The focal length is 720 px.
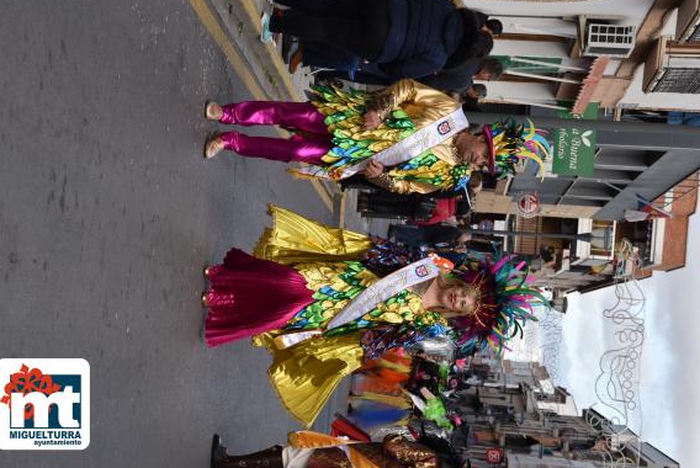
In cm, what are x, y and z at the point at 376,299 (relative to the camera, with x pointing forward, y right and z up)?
(578, 21, -53)

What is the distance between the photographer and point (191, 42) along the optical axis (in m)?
5.81

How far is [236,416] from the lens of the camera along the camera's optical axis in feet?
23.2

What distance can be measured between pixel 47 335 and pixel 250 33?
5027 mm

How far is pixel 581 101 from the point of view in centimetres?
1520

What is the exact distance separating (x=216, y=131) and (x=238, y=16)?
1.67 meters

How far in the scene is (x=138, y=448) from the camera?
465cm

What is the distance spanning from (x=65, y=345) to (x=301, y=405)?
308 cm

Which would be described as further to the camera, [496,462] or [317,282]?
[496,462]

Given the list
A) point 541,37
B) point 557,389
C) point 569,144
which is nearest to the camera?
point 569,144

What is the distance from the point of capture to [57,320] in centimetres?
362

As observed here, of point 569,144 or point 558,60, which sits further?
point 558,60

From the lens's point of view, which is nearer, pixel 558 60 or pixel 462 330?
pixel 462 330

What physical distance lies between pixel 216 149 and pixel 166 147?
0.94 meters

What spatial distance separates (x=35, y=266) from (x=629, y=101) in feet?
49.2

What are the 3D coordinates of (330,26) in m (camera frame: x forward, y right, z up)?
(6.62, -0.18, 1.92)

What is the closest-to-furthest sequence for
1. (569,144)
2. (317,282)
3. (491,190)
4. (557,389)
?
(317,282), (569,144), (491,190), (557,389)

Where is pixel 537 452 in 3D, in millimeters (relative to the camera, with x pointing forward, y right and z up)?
(27111, 7065, -8224)

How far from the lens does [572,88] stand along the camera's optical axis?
53.2 feet

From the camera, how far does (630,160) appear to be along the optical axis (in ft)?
70.0

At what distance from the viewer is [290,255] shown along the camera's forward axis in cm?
629

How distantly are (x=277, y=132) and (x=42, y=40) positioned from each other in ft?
19.4

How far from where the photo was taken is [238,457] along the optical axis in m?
6.29
